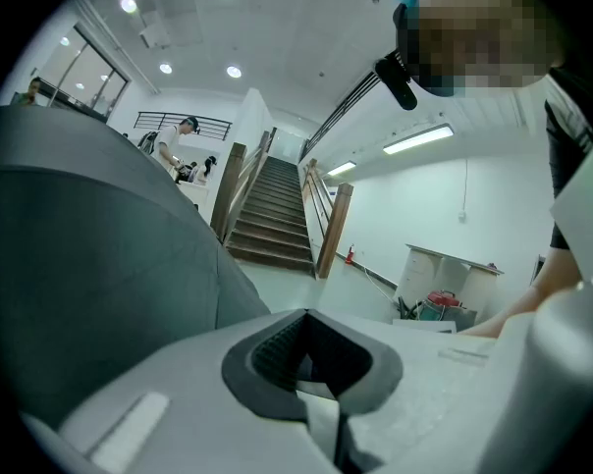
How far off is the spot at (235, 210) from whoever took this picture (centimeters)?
226.0 centimeters
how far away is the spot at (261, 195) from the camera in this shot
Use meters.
2.867 meters
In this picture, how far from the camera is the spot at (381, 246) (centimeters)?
258.3 centimeters
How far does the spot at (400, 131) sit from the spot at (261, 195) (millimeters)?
2771 millimeters
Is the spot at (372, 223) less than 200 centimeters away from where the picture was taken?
No
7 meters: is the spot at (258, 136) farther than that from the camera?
No
